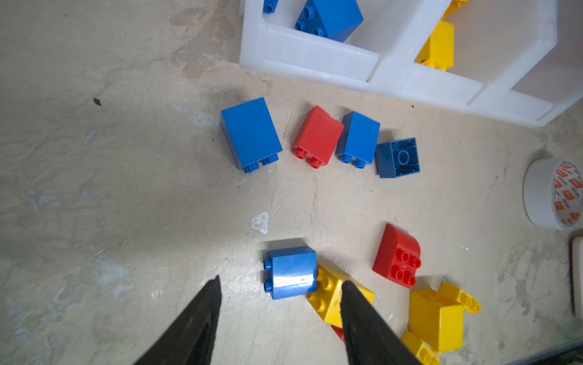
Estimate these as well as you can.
When the wrist drifts left in the image from above the yellow lego @ (436, 313), is it going toward or away from the glossy blue brick @ (290, 265)?
toward
If a text caption were centered exactly between the glossy blue brick @ (290, 265) and the yellow lego @ (436, 313), on which side of the caption would the glossy blue brick @ (290, 265) be: right or left?
left
